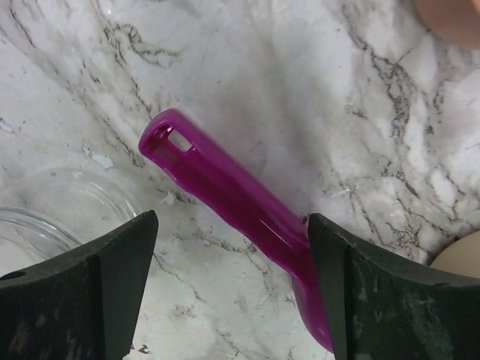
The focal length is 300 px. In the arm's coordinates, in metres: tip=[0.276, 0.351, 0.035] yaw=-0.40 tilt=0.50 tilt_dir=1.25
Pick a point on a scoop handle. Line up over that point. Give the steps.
Scoop handle: at (226, 190)
Going straight down, the gripper lands at: (230, 220)
Error right in the image ~ 0.000 m
Error up in the image ~ 0.021 m
Image right, in the arm's axes = (cos(yaw), sin(yaw)) = (cos(-0.40), sin(-0.40)) = (0.921, -0.389)
Image up, in the arm's axes = (-sin(yaw), cos(yaw)) = (0.389, 0.921)
Move = error right * image right + error up * image up = 0.000 * (0.921, -0.389) + 0.021 * (0.389, 0.921) = (0.008, 0.019) m
Goal = tip + move = (0.276, 0.351) + (0.008, 0.019) = (0.284, 0.370) m
Length of the move = sqrt(0.008**2 + 0.019**2) = 0.021 m
Lined up already (within 0.02 m)? 0.021 >= 0.02, so no
